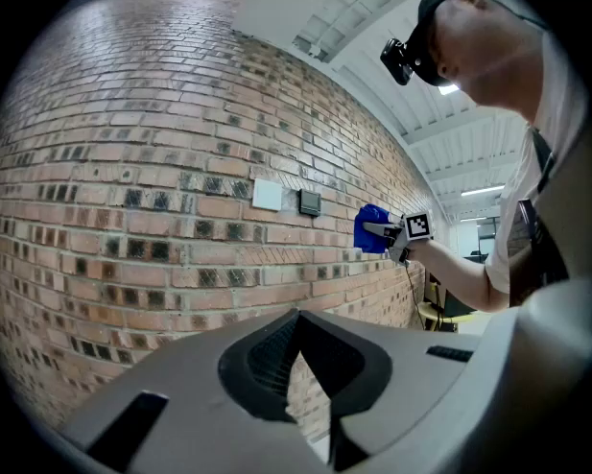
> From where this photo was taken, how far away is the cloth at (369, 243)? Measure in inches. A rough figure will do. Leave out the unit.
15
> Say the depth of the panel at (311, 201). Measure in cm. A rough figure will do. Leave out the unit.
50
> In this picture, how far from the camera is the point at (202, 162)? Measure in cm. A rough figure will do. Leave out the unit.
33
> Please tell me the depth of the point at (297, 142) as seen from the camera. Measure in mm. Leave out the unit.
502
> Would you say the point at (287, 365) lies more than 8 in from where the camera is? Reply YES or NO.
NO
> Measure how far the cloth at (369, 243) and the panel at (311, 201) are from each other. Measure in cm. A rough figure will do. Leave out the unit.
24
